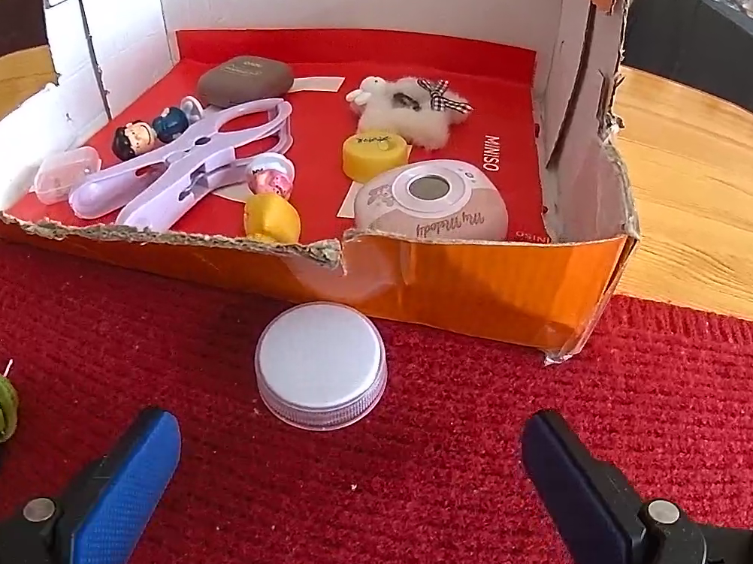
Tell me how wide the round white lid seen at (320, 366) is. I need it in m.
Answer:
0.038
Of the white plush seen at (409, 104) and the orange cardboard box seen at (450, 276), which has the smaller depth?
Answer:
orange cardboard box
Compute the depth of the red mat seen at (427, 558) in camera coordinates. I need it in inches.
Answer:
4.1
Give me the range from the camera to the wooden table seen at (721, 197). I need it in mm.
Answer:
213
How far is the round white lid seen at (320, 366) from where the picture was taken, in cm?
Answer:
13.1
